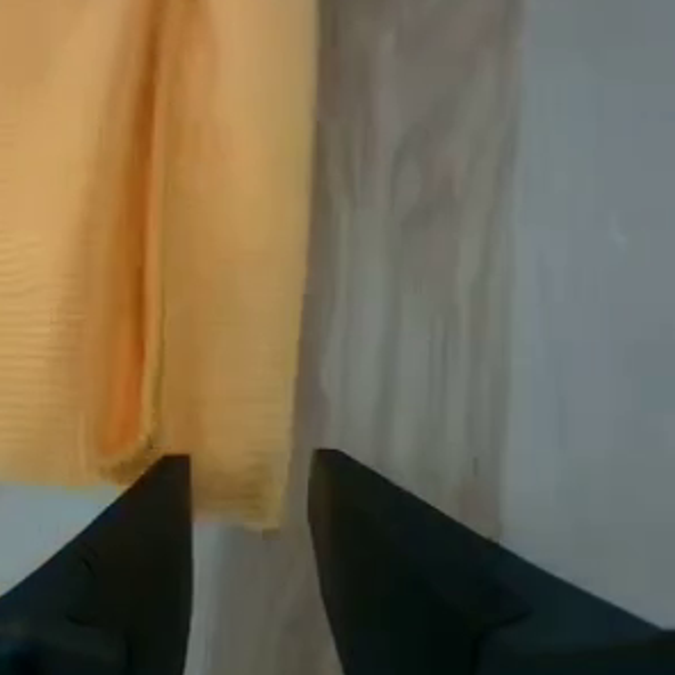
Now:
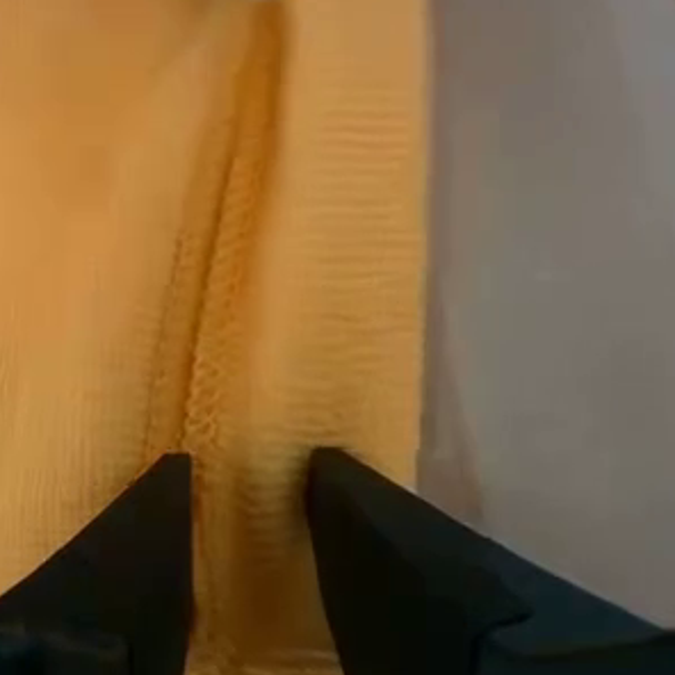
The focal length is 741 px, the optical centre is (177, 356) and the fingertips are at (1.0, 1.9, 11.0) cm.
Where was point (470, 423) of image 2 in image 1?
[512, 363]
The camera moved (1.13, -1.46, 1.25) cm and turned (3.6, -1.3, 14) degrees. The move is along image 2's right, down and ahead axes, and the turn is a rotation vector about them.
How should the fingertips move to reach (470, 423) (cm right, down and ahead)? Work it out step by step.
Match in image 1: (512, 363)
Lens distortion: small
Corrected for the turn = (512, 363) rotated by (-3.6, 1.3, -14) degrees = (529, 325)
Parallax in y = 325 - 423 = -98 px
Pixels from centre = 325 - 356 = -31 px
Depth = (focal length × move down - pixels from centre × move ahead) / parallax = (741 × (-1.46) - (-31) × 1.25) / (-98) = (-1081.86 - (-38.75)) / (-98) = -1043.11 / (-98) = 10.6 cm
Right of the camera = (x - centre x) × depth / focal length = (470 - 177) × 10.6 / 741 = 4.2 cm
Down from the camera = (y - centre y) × depth / focal length = (423 - 356) × 10.6 / 741 = 1.0 cm
Offset = (right, down, depth) - fingertips = (4.2, 1.0, 10.6) - (1.0, 1.9, 11.0) = (3.2, -0.9, -0.4) cm
Between the fingers? maybe
